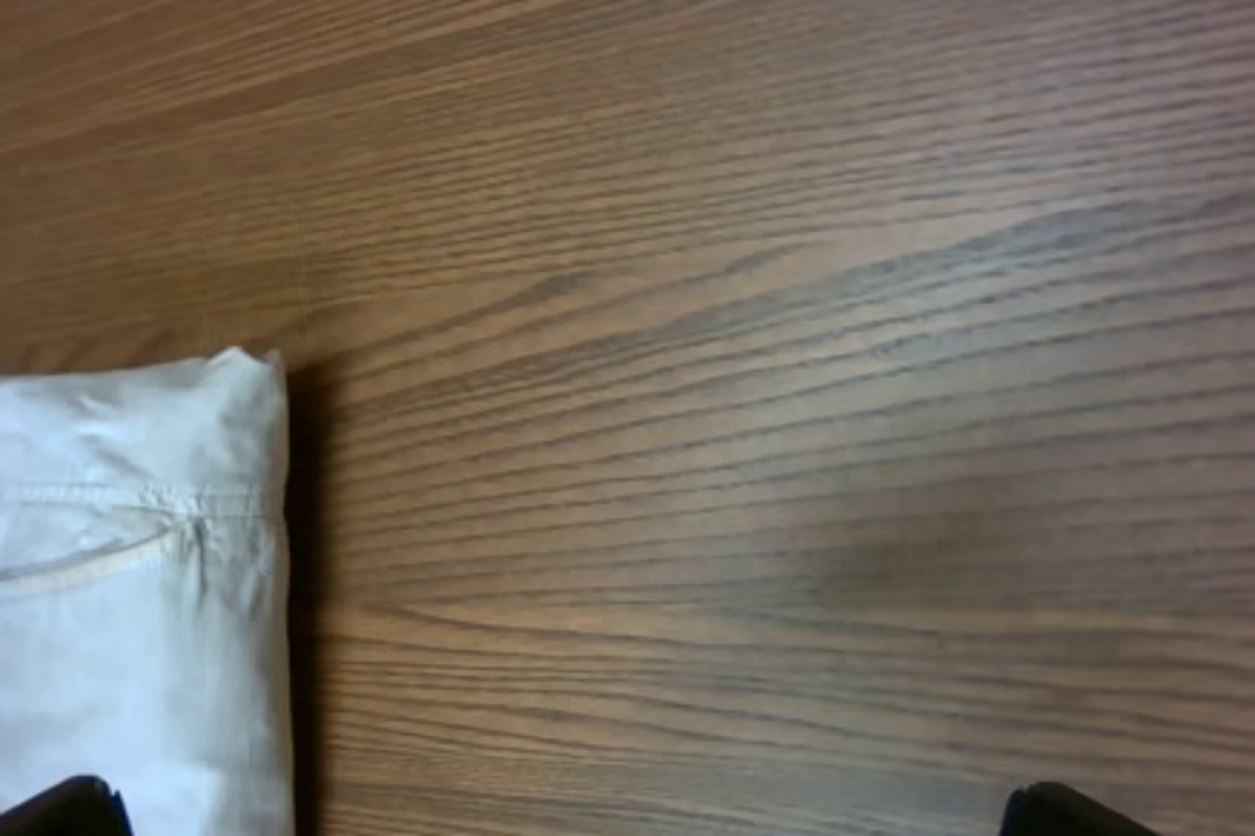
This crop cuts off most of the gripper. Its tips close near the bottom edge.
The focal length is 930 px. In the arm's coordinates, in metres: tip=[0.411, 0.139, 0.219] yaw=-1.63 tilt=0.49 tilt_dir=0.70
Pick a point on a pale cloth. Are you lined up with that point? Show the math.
Pale cloth: pixel (50, 508)
Going straight down, the gripper lands at: (802, 546)
Gap right in the picture ≈ -0.258 m
Gap up in the picture ≈ 0.008 m
Picture right, in the arm's axes = (cos(yaw), sin(yaw)) = (cos(-1.63), sin(-1.63)) = (-0.059, -0.998)
Picture up, in the arm's axes = (-sin(yaw), cos(yaw)) = (0.998, -0.059)
Move = gap right × picture right + gap up × picture up = -0.258 × (-0.059, -0.998) + 0.008 × (0.998, -0.059) = (0.023, 0.257) m
Target = tip + move = (0.411, 0.139) + (0.023, 0.257) = (0.434, 0.396) m
Length of the move = √(0.023² + 0.257²) = 0.258 m
Lined up (within 0.02 m)? 0.258 ≥ 0.02, so no
